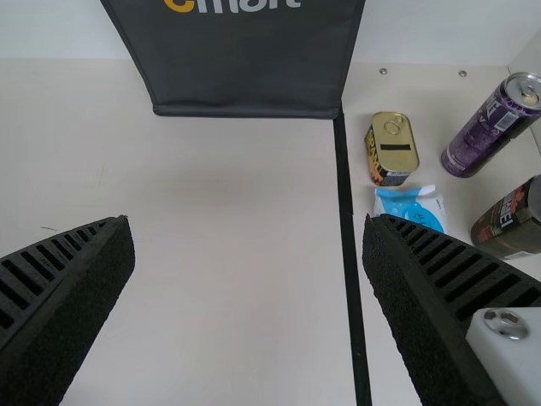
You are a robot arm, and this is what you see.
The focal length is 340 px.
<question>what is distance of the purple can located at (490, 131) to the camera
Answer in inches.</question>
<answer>16.0 inches</answer>
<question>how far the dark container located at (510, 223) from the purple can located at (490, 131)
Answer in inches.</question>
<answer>4.6 inches</answer>
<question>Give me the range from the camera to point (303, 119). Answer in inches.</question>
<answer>21.3 inches</answer>
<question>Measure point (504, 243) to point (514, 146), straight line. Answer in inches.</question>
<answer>8.6 inches</answer>
